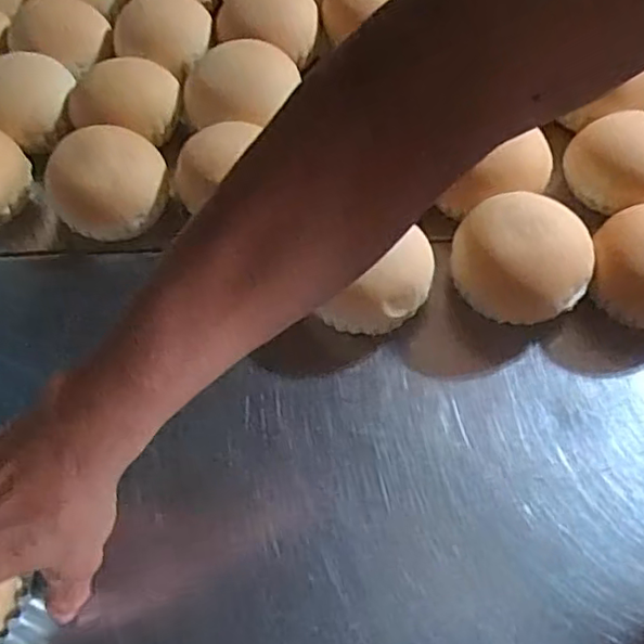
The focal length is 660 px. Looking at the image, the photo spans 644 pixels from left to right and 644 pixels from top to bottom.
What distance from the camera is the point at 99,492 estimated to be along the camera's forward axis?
1.060 feet

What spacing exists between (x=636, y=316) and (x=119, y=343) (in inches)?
13.15

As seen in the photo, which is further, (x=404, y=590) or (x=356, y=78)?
(x=404, y=590)

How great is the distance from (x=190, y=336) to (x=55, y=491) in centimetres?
10.4

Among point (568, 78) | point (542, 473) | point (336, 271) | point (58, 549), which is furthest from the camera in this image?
point (542, 473)

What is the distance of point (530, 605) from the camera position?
0.384 metres

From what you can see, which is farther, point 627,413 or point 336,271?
point 627,413

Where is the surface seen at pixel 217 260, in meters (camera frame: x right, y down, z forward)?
(-0.045, -0.025, 0.285)

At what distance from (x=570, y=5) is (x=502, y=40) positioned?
0.025m

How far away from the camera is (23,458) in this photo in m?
0.313

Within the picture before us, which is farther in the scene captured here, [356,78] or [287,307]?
[287,307]

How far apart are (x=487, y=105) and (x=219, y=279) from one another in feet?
0.420

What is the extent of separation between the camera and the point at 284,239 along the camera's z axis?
284 millimetres

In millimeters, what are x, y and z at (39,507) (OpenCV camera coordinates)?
(-136, 90, 309)

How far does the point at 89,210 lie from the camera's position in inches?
19.69

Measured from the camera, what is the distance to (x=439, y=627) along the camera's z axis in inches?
15.14

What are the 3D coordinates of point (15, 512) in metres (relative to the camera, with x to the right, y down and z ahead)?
(-0.147, 0.092, 0.308)

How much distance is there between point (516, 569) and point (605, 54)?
294mm

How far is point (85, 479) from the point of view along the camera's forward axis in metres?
0.314

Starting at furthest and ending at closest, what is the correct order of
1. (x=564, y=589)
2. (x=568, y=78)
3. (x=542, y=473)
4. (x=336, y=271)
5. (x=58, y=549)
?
(x=542, y=473) → (x=564, y=589) → (x=58, y=549) → (x=336, y=271) → (x=568, y=78)

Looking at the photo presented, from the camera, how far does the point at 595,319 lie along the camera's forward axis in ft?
1.601

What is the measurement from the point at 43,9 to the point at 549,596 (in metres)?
0.625

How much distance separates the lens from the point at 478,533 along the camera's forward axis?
0.416 meters
